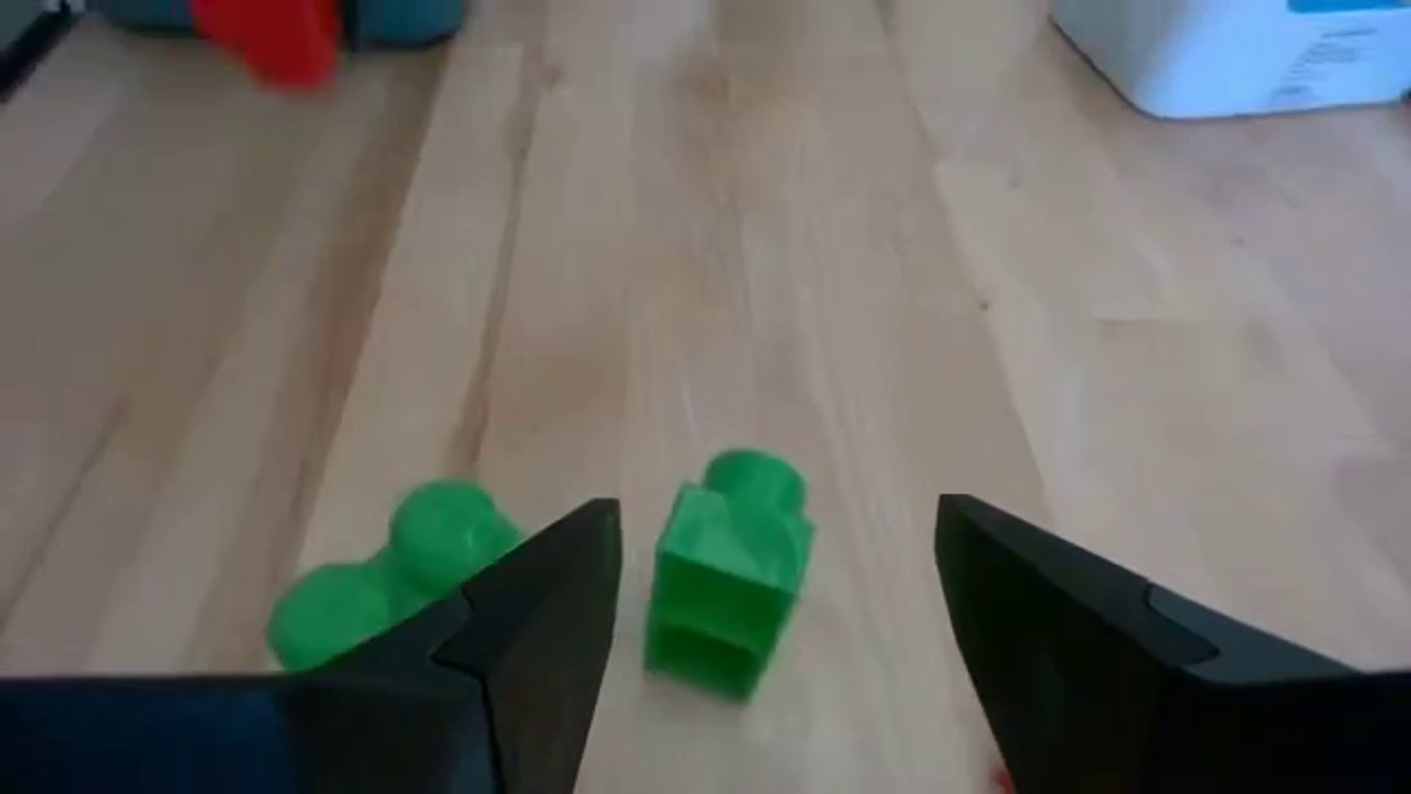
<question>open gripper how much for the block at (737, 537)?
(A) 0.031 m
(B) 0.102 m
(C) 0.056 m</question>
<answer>A</answer>
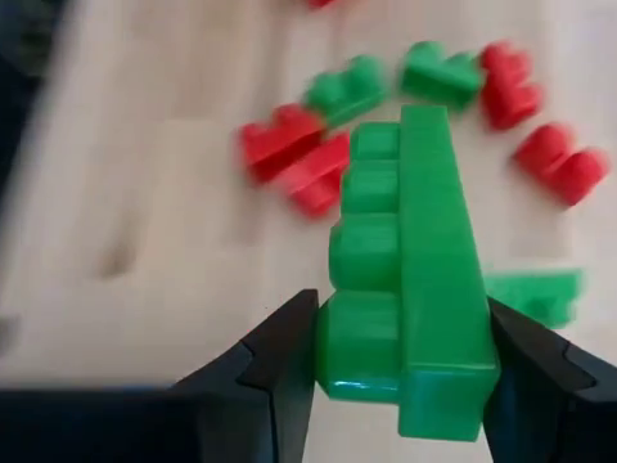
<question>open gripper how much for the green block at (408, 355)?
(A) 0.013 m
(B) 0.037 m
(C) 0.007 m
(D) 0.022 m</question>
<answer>B</answer>
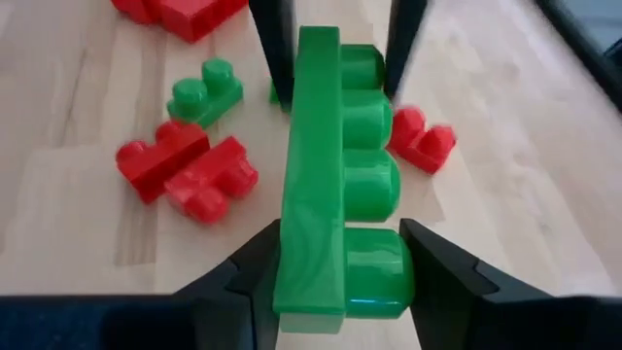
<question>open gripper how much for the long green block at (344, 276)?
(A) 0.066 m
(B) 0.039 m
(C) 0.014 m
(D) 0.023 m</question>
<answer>B</answer>
